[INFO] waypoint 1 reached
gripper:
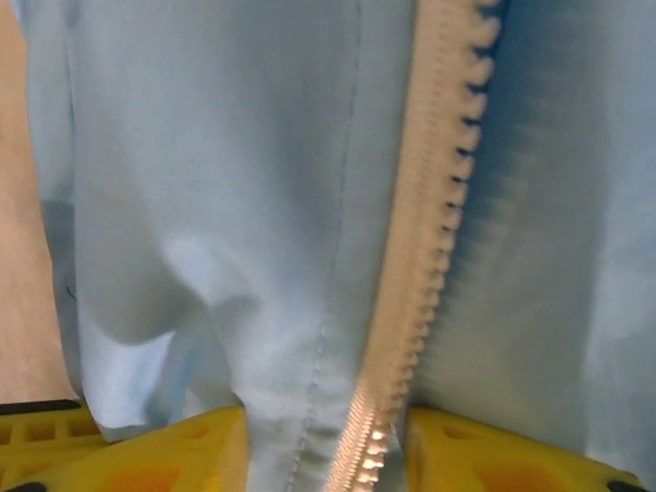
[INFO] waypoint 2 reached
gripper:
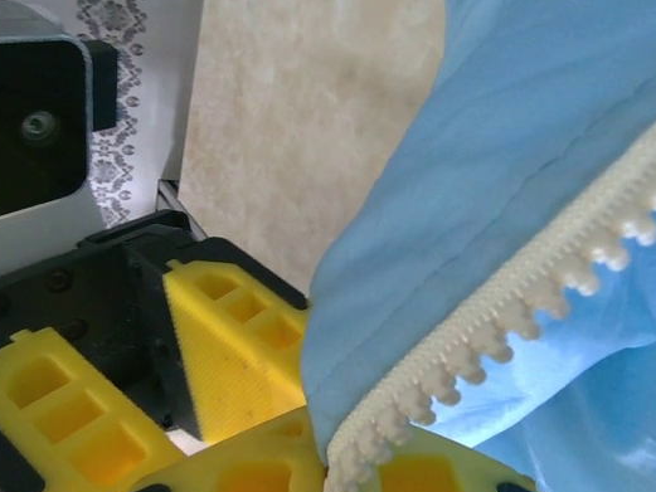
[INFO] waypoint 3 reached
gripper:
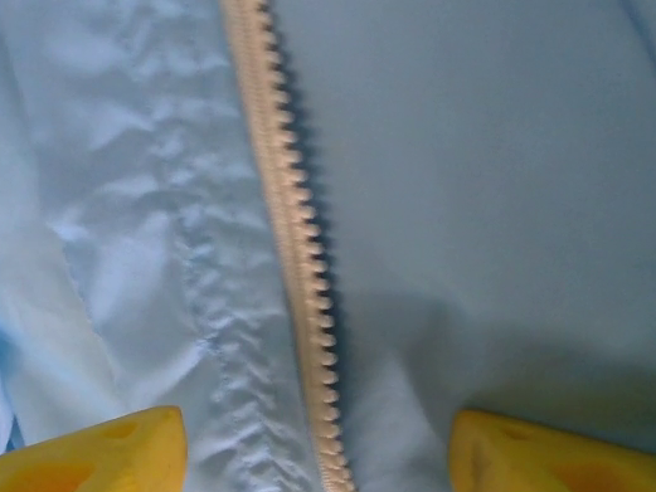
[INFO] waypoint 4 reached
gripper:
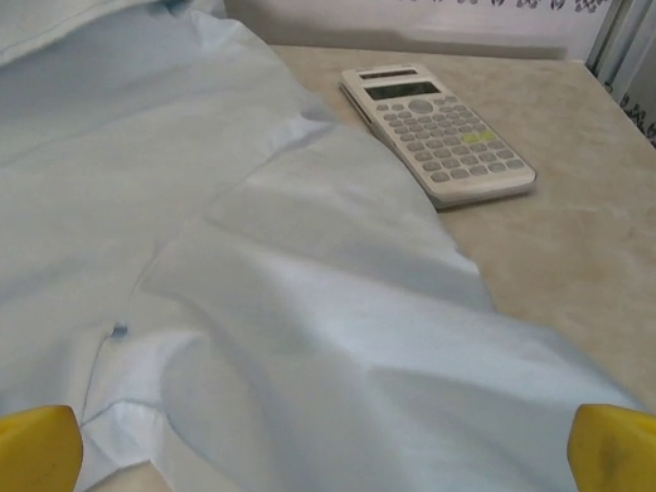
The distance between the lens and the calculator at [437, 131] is 35 cm.
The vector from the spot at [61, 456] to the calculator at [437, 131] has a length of 31 cm.
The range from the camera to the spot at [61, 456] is 9 cm.
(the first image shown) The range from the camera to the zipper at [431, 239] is 7 cm.
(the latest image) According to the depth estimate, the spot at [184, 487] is 17 cm from the camera.
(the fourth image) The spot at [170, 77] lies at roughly 34 cm from the camera.
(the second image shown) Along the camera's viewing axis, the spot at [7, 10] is 11 cm out.
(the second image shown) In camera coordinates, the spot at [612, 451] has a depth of 17 cm.
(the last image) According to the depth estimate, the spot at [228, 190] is 25 cm from the camera.
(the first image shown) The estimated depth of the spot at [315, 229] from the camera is 8 cm.
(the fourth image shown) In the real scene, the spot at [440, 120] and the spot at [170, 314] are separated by 25 cm, point to point.
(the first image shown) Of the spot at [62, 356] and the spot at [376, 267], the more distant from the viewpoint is the spot at [62, 356].
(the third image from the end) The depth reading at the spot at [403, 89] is 27 cm.
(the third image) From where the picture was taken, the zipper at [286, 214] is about 8 cm away.
